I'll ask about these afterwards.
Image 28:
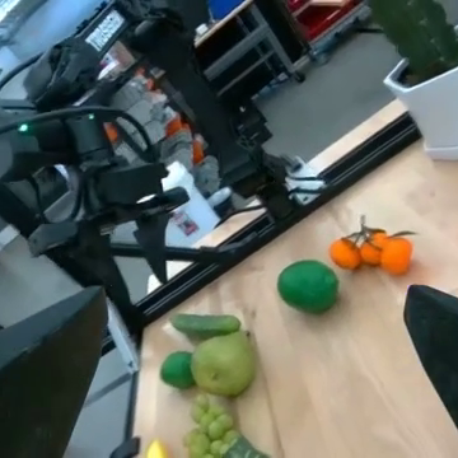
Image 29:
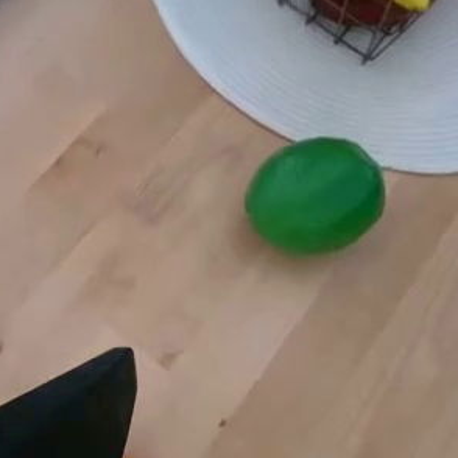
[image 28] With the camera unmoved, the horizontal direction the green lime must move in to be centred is left.
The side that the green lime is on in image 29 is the right.
